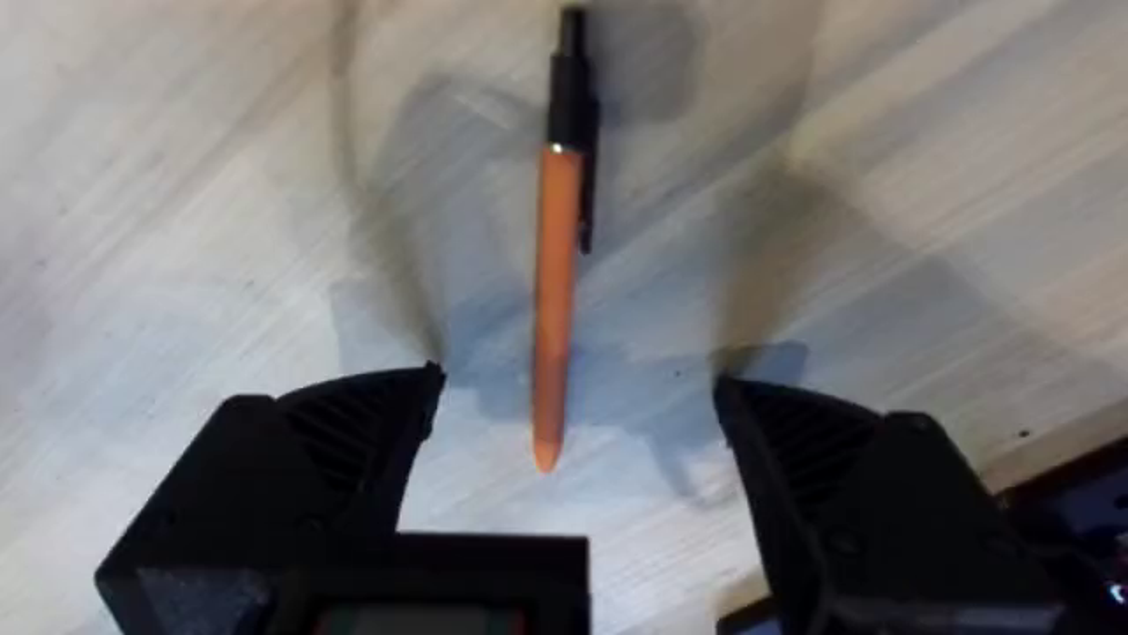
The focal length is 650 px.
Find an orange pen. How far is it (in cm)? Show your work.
Location: (556, 281)
Opposite edges: (535, 237), (590, 240)
Apparent span = sqrt((590 - 535)**2 + (240 - 237)**2) = 55 px
True span ~ 1.6 cm
Depth = focal length * true span / apparent span = 650 * 1.6 / 55 = 18.9 cm
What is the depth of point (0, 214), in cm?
19.5
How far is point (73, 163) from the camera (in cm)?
18.6
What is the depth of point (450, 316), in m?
0.208
